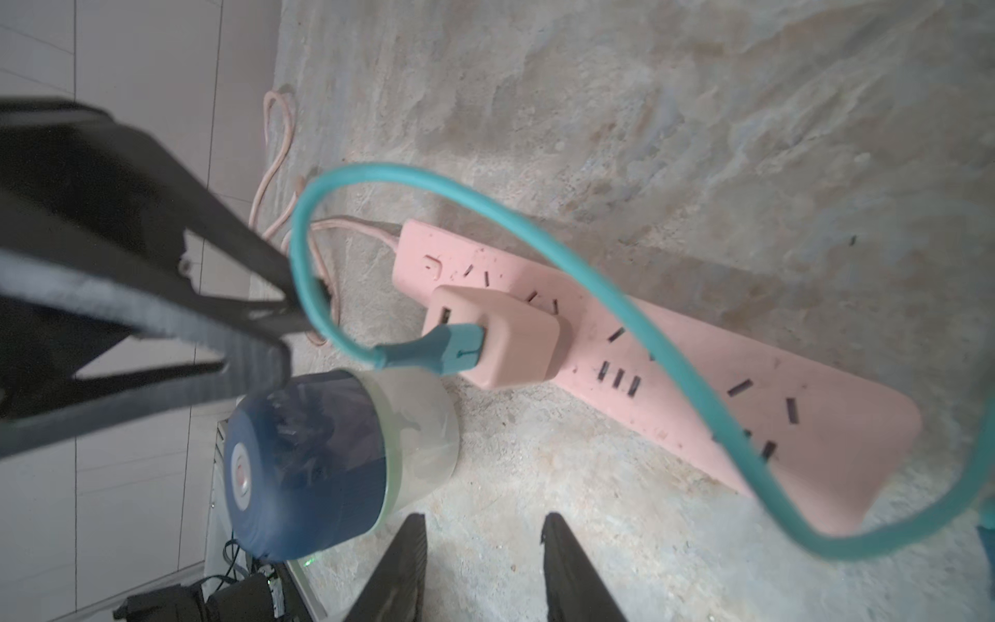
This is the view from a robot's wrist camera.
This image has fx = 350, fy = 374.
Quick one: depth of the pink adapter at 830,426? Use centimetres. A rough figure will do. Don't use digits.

ten centimetres

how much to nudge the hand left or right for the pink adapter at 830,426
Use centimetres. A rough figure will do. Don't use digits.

right ten centimetres

